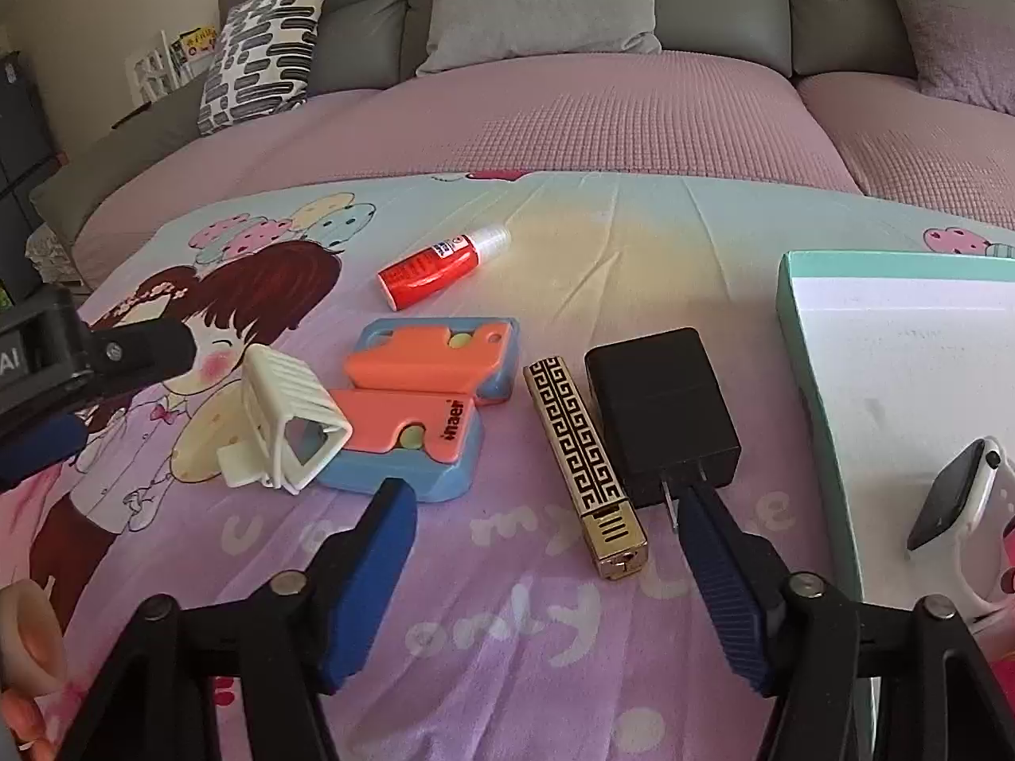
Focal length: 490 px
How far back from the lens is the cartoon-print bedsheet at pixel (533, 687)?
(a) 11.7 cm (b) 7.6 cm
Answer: a
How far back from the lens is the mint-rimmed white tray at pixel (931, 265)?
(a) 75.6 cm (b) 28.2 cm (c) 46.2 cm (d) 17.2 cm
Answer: d
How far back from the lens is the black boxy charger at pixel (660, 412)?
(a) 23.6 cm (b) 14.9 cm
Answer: b
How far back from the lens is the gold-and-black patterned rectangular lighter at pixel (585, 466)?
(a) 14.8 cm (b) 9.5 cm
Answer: a
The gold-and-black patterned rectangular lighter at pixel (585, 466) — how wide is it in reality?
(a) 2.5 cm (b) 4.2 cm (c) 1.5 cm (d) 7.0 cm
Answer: c
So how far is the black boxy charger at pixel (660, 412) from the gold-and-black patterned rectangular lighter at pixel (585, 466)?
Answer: 2.9 cm
